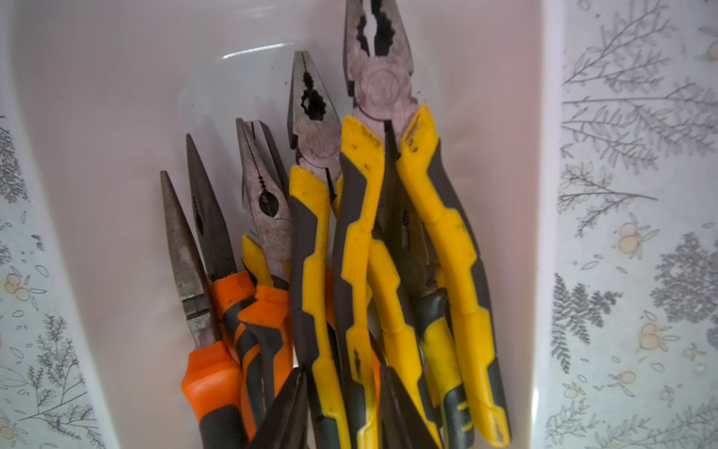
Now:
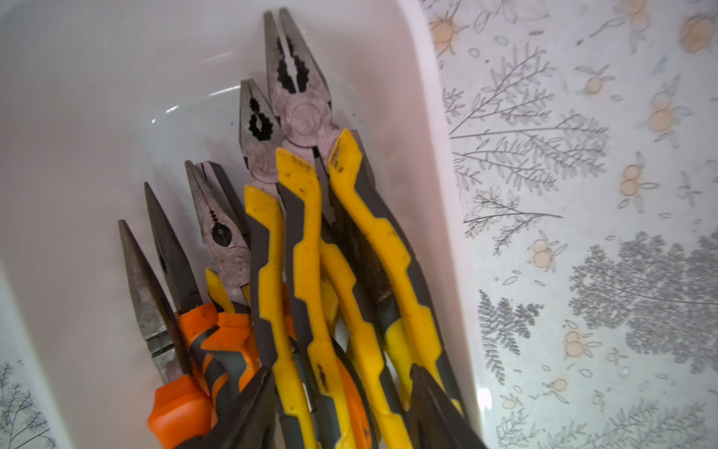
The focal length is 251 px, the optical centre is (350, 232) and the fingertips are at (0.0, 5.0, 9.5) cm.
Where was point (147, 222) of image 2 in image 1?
[186, 177]
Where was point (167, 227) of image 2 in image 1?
[207, 185]
